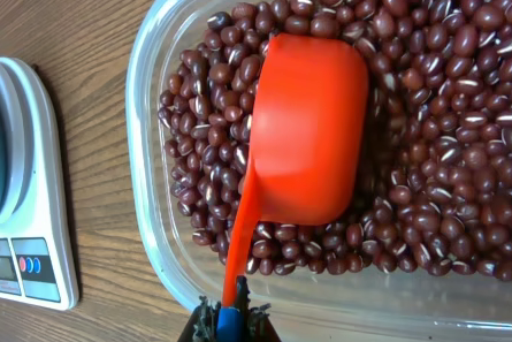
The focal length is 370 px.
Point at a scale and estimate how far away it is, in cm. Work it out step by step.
Location: (25, 237)
Edges: (1, 58), (33, 304)
Apparent span = sqrt((33 - 1)**2 + (304 - 58)**2) = 248 px
True span ~ 21.3 cm
Distance = focal length * true span / apparent span = 370 * 21.3 / 248 = 31.8 cm
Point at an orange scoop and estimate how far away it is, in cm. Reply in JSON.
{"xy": [314, 83], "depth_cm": 10.2}
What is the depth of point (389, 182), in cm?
12.2
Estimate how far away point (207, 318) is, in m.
0.08
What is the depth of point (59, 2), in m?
0.30
